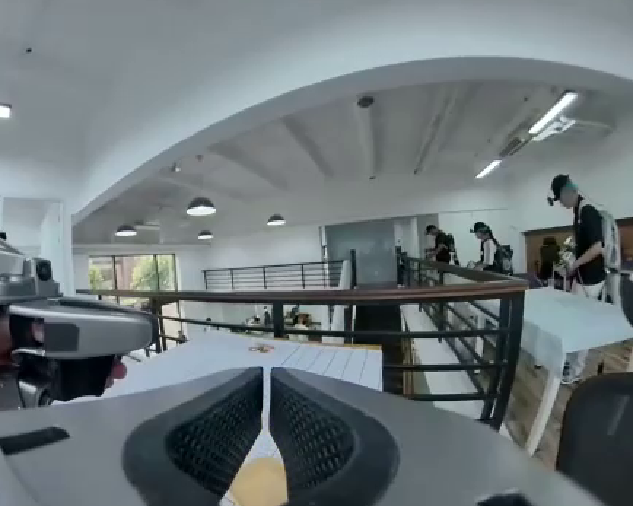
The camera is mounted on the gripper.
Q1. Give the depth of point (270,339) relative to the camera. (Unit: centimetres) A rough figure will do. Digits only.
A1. 114

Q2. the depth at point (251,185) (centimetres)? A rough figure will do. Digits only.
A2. 597

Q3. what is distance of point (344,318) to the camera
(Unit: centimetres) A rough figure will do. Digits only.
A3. 515

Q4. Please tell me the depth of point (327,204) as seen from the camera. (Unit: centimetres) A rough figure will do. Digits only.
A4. 664

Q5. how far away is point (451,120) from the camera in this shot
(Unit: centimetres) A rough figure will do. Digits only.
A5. 363

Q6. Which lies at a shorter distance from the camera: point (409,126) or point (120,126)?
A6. point (120,126)

